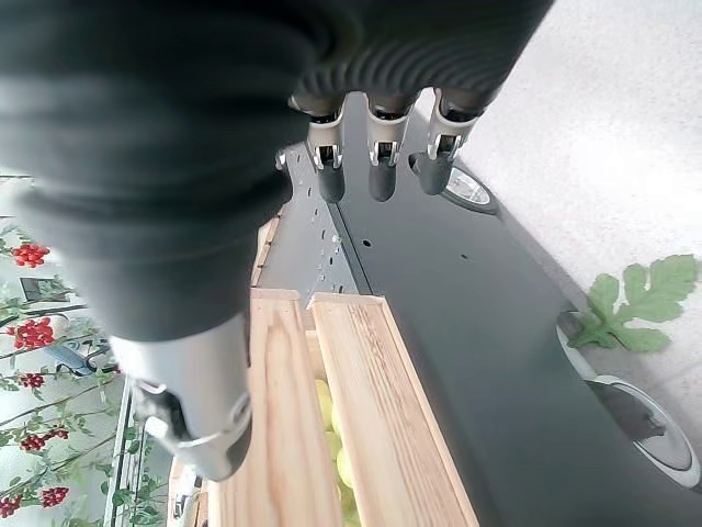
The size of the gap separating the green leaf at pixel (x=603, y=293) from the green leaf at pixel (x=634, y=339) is 0.7 in.
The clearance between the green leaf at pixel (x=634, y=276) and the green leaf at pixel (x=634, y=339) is 1.3 in.
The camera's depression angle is 28 deg.
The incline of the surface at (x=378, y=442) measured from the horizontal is 85 deg.
